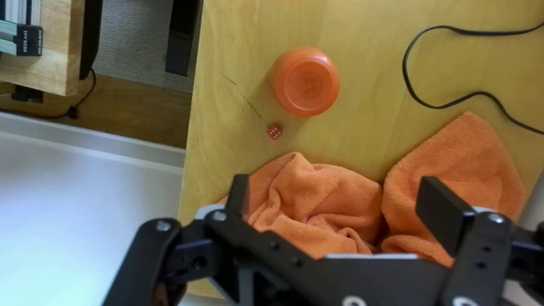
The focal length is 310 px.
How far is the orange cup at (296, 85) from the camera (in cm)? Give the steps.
Actual size ≈ 6.0 cm
Opposite edges: (276, 96), (335, 66)
Size in pixels = √((335 − 276)² + (96 − 66)²) = 66 px
Distance = focal length × actual size / size in pixels = 310 × 6.0 / 66 = 28.2 cm
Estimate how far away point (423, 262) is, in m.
0.095
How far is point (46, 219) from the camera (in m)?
0.771
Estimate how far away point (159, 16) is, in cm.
110.5
